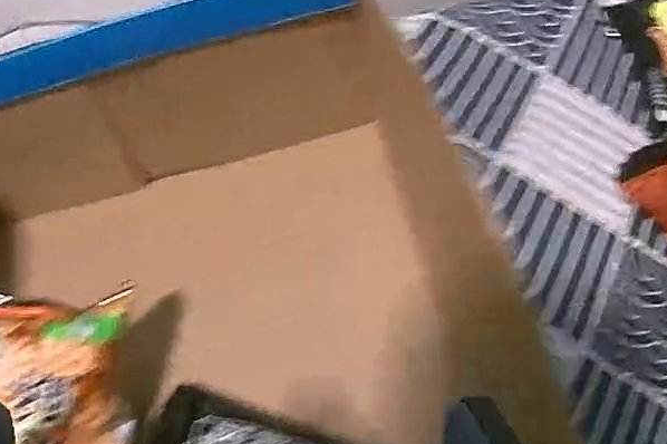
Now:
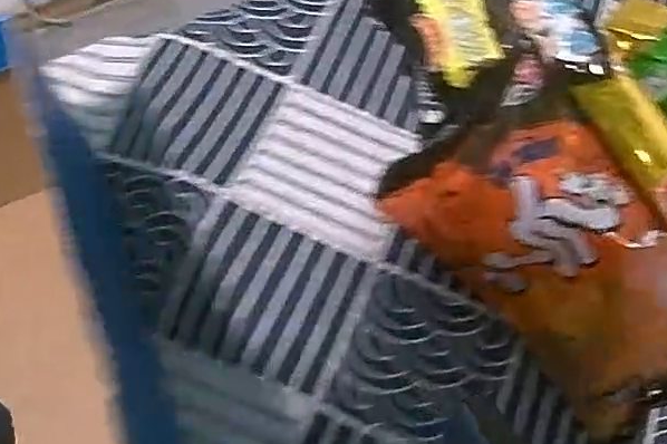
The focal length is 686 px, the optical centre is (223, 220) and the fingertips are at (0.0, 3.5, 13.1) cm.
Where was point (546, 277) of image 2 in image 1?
out of view
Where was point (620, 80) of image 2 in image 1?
out of view
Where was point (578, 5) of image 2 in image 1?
out of view
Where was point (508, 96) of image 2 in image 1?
out of view
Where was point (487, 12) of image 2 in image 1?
out of view
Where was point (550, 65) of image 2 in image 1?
out of view
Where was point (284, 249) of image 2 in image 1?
[550, 214]
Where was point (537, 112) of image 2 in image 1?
out of view
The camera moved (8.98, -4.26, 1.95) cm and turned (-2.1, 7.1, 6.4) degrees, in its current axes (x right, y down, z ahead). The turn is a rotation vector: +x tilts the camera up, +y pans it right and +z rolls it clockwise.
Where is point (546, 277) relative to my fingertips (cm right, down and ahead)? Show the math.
In image 1: out of view, so can't triangulate
Estimated depth ≈ 24.2 cm
Right of the camera ≈ 12.4 cm
Down from the camera ≈ 2.2 cm
From the fingertips = (right, down, depth) - fingertips = (12.4, 2.2, 24.2) - (0.0, 3.5, 13.1) = (12.4, -1.3, 11.1) cm
Is that point where the fingertips would close? no
